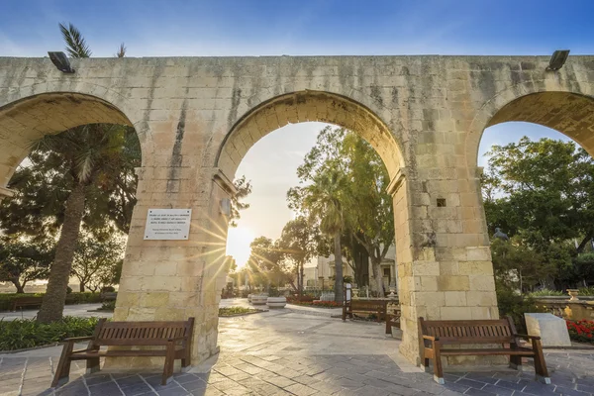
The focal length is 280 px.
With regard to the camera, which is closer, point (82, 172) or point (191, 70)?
point (191, 70)

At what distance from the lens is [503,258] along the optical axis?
1559 cm

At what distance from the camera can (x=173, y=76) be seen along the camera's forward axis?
6.45 meters

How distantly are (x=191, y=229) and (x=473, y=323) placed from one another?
17.1 ft

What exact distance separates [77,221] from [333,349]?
8.38 meters

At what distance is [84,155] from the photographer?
8.09 m

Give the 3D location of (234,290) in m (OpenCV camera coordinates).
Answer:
(-7.88, 11.60, 35.41)

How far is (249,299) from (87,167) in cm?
1640

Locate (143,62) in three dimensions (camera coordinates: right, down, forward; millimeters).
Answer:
(-3555, -3121, 6527)

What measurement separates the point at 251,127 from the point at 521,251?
17.4 meters

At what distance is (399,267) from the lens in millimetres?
5988

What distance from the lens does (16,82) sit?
6.45 meters

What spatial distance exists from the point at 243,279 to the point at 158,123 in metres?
47.7

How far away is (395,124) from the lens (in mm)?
5988

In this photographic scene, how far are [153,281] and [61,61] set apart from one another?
522 cm

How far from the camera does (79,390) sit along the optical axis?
11.9ft

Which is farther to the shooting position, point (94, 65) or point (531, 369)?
point (94, 65)

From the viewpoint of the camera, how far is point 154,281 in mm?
5141

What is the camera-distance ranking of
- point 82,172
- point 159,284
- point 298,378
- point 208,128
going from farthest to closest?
point 82,172, point 208,128, point 159,284, point 298,378

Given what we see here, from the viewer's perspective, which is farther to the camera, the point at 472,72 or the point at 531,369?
the point at 472,72

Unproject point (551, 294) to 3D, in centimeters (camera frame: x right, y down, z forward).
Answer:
(1328, 503, 1473)

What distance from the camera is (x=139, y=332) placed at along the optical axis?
181 inches

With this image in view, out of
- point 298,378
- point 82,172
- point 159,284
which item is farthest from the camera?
point 82,172
